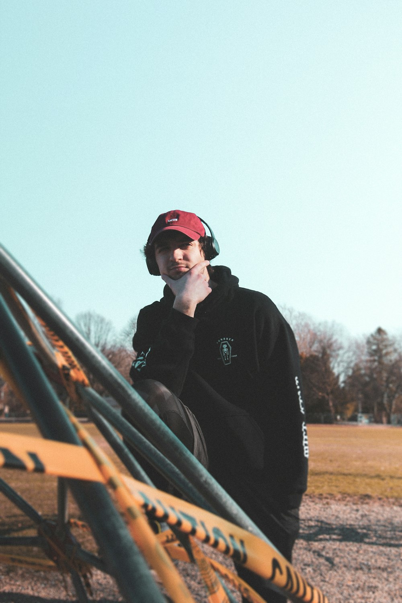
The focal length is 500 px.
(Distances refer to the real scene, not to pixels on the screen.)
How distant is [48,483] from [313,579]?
5.45m

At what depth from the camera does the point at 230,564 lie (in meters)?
3.77

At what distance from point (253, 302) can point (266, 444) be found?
2.05 ft

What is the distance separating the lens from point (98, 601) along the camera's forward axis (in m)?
2.93

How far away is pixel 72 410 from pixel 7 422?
38.8 metres

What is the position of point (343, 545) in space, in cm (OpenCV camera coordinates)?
(125, 214, 438)

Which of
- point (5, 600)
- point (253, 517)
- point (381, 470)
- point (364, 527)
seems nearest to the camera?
point (253, 517)

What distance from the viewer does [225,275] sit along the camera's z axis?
2.49 meters

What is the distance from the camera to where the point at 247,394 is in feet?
7.14

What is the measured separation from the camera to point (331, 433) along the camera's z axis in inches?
1030

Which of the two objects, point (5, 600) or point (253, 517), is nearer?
point (253, 517)

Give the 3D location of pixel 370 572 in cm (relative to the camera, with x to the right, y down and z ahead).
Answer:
(124, 198, 365)

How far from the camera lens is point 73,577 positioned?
1727 millimetres

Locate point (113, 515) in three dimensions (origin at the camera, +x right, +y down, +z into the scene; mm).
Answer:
(-104, 254, 592)

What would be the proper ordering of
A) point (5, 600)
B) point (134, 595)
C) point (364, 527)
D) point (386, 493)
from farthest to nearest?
point (386, 493), point (364, 527), point (5, 600), point (134, 595)

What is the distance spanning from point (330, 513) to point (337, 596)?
282 centimetres

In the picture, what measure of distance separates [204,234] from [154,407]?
1.19 metres

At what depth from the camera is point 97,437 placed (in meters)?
12.0

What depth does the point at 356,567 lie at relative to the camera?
3768 millimetres

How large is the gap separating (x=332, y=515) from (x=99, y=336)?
2888 cm

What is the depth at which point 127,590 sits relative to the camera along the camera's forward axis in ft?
1.85

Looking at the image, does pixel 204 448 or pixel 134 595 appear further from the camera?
pixel 204 448

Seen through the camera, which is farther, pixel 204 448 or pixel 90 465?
pixel 204 448
